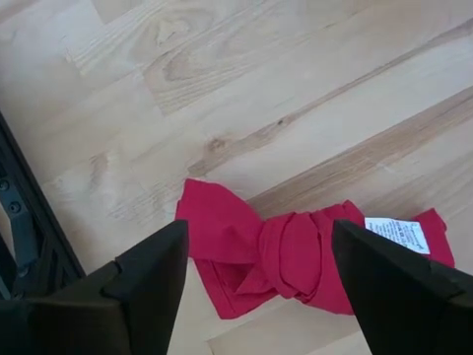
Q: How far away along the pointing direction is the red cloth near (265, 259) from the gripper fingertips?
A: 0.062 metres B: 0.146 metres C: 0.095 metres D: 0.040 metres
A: C
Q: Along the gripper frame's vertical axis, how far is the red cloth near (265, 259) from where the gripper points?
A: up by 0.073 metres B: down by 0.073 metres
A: B
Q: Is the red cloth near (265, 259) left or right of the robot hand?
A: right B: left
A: A
